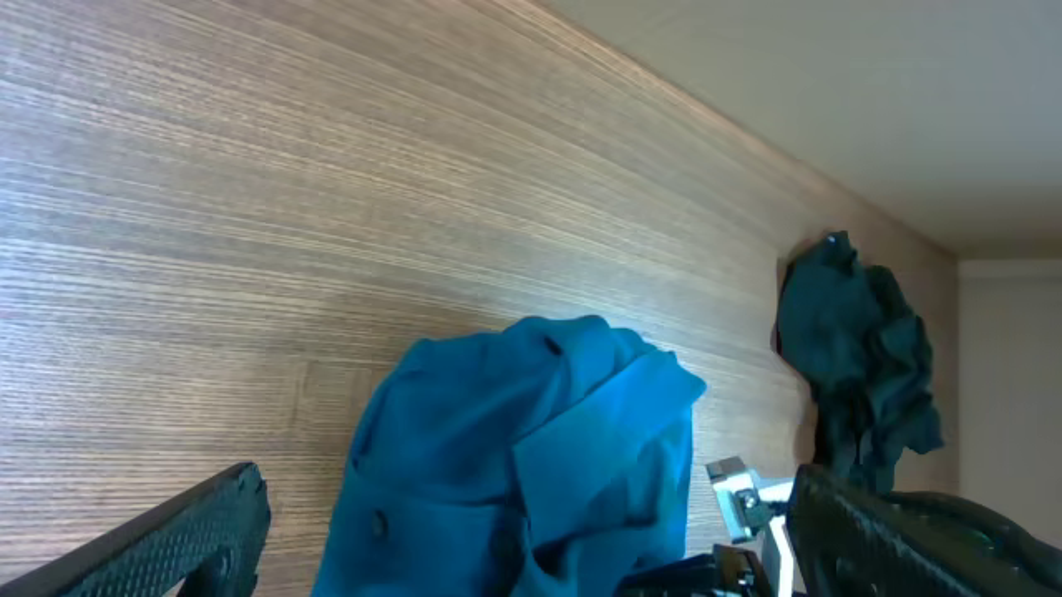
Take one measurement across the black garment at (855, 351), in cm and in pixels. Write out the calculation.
Actual size ≈ 25.3 cm
Edges: (820, 242), (893, 468)
Size in pixels = √((893 − 820)² + (468 − 242)²) = 237 px
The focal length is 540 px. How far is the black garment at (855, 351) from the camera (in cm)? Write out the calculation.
Depth = focal length × actual size ÷ size in pixels = 540 × 25.3 ÷ 237 = 57.6 cm
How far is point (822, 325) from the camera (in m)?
0.564
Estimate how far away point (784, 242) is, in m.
0.571
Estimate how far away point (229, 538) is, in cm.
8.3
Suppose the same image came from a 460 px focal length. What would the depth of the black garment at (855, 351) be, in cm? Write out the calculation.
Depth = focal length × actual size ÷ size in pixels = 460 × 25.3 ÷ 237 = 49.1 cm
